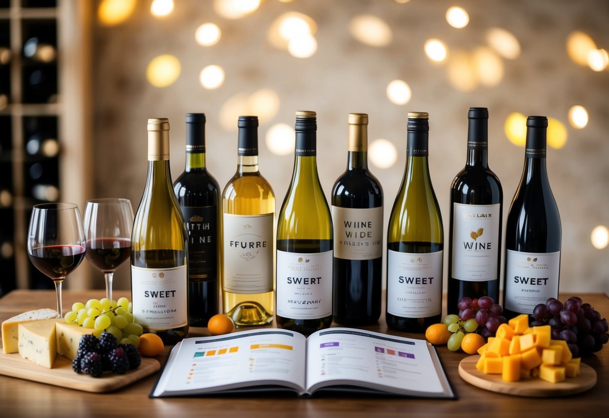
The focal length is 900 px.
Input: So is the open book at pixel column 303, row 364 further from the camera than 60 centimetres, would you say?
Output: yes
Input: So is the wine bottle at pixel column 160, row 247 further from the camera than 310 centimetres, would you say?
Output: no
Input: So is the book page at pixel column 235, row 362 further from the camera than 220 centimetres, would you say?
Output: no
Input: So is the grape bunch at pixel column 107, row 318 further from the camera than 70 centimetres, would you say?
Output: yes
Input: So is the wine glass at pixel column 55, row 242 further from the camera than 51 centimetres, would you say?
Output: yes
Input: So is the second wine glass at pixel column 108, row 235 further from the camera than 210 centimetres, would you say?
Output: no
